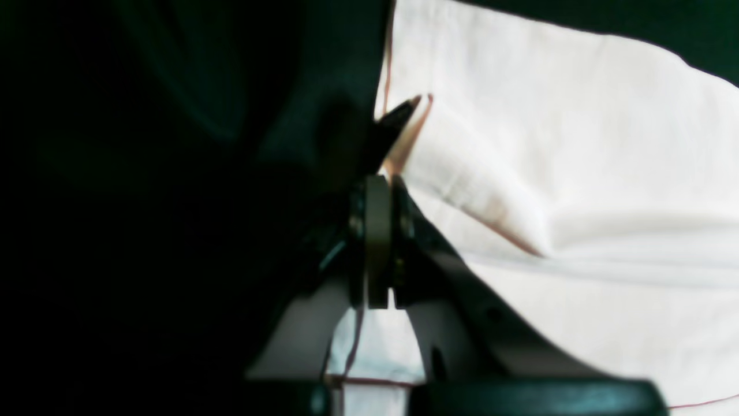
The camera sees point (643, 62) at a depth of 15.0 cm.
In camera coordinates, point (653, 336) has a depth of 16.1 cm.
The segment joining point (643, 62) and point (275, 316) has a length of 19.7 cm.
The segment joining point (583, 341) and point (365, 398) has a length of 11.6 cm.
